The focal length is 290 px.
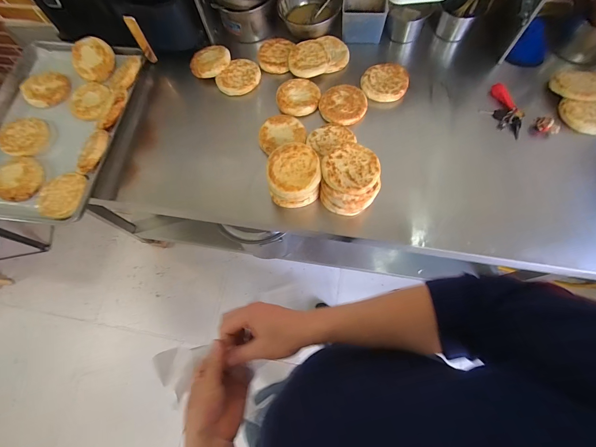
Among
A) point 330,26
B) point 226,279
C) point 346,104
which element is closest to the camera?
point 346,104

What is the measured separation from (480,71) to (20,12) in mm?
1965

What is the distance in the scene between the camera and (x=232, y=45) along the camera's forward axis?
1.01 meters

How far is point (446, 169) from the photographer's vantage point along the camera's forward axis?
0.97 m

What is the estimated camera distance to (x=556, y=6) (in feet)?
2.54

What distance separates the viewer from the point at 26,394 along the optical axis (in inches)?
66.34

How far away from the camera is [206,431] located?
1.215ft

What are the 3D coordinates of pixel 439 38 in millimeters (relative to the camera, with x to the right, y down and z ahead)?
(448, -586, 927)

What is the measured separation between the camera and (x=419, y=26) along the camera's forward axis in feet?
2.91

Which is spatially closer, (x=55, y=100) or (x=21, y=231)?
(x=55, y=100)

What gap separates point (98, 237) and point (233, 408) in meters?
1.67

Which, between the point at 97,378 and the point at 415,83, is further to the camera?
the point at 97,378

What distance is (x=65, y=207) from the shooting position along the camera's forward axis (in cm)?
74.1

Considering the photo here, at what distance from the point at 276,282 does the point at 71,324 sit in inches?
47.20

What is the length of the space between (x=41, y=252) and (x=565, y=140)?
7.853 ft

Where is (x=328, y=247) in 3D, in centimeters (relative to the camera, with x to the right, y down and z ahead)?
(14.1, 10.8, 133.4)

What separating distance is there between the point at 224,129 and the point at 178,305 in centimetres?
95.3

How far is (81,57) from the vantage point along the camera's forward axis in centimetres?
90.8

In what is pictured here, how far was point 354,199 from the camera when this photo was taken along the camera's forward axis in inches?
25.90

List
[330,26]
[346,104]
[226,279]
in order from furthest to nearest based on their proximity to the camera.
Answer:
[226,279] > [330,26] > [346,104]

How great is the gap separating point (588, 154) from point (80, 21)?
1.53m

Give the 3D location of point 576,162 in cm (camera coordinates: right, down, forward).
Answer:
(79.5, -17.4, 83.4)

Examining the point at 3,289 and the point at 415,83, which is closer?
the point at 415,83
